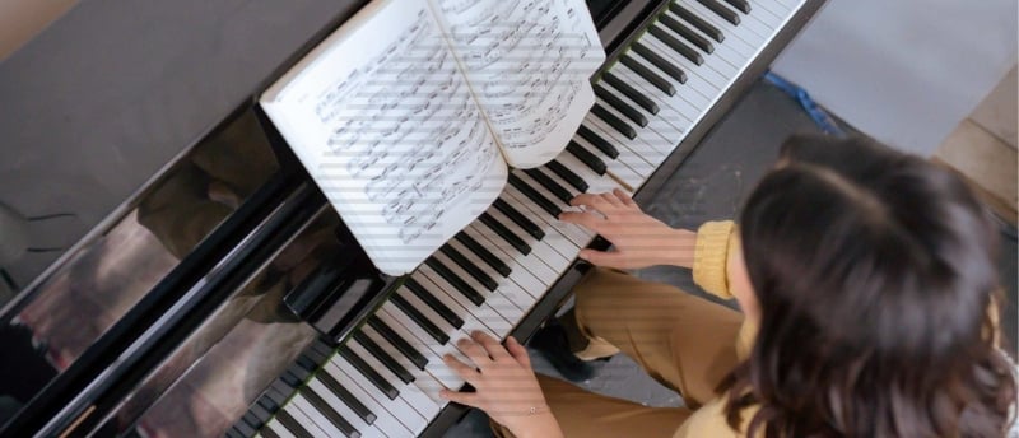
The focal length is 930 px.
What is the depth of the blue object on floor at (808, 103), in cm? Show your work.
Edge pixels: (769, 71), (839, 134)
True span ≈ 20.6 cm
Span in pixels = √((839 - 769)² + (134 - 71)²) = 94 px
Depth = focal length · true span / span in pixels = 930 · 20.6 / 94 = 203.8 cm
